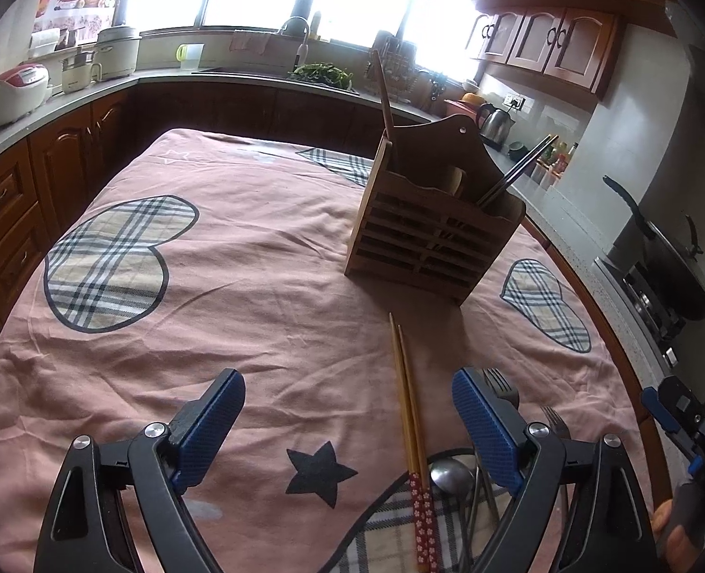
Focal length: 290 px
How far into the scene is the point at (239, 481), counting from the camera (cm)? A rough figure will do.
13

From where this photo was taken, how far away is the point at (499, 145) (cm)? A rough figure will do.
127

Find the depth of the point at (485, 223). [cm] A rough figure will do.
25

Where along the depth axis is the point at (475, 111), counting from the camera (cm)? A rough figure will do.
133

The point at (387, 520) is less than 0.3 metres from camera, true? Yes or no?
Yes.

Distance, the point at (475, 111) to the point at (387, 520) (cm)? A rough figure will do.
177

